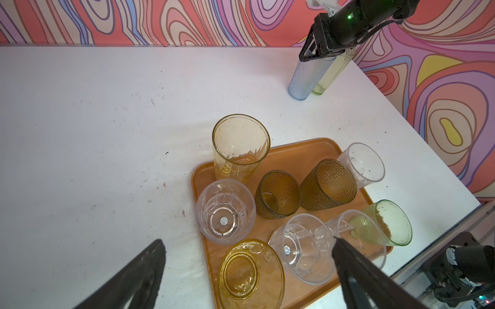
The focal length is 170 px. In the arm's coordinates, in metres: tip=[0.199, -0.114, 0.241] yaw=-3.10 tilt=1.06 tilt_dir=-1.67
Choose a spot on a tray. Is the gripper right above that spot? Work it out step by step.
Tray: pixel (306, 152)
Where the gripper would land: (214, 266)
Gap right in the picture ≈ 0.210 m
Gap up in the picture ≈ 0.227 m
Picture right, in the arm's axes = (cos(yaw), sin(yaw)) = (cos(-3.10), sin(-3.10)) = (-0.999, -0.042)
Picture up, in the arm's axes = (-sin(yaw), cos(yaw)) = (0.042, -0.999)
Move = gap right × picture right + gap up × picture up = 0.210 × (-0.999, -0.042) + 0.227 × (0.042, -0.999) = (-0.200, -0.236) m
Goal = tip + move = (0.199, -0.114) + (-0.200, -0.236) = (-0.001, -0.350) m
Length of the move = √((-0.200)² + (-0.236)²) = 0.309 m
Lined up (within 0.02 m)? 0.309 ≥ 0.02, so no
